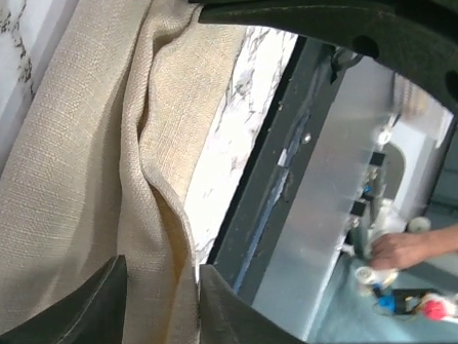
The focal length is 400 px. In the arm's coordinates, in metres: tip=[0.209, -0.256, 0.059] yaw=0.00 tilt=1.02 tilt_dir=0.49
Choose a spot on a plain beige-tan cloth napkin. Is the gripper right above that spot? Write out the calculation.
Plain beige-tan cloth napkin: pixel (92, 189)
Where the gripper would land: (158, 271)
Offset right in the image ≈ 0.003 m
Offset up in the image ≈ 0.024 m
Image right, in the arm's axes = (cos(yaw), sin(yaw)) = (cos(0.00), sin(0.00)) = (1.000, 0.000)
Image up, in the arm's axes = (-sin(yaw), cos(yaw)) = (0.000, 1.000)
Move = offset right × image right + offset up × image up = 0.003 × (1.000, 0.000) + 0.024 × (0.000, 1.000) = (0.003, 0.024) m
Target = tip + move = (0.209, -0.256) + (0.003, 0.024) = (0.212, -0.232) m
Distance to move = √(0.003² + 0.024²) = 0.024 m
Lined up (within 0.02 m)? 0.024 ≥ 0.02, so no
